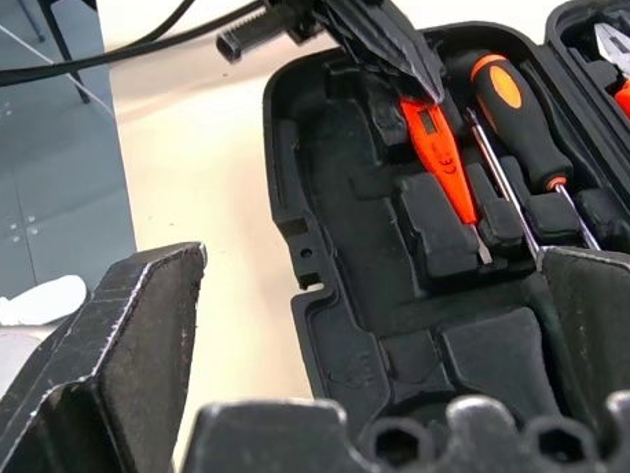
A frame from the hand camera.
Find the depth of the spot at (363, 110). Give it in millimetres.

278 mm.

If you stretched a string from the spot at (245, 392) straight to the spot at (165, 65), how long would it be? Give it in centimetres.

22.0 cm.

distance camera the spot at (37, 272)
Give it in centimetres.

121.9 cm.

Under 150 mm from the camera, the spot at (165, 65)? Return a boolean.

False

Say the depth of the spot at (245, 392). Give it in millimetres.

214 mm.

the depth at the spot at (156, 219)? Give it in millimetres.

271 mm.

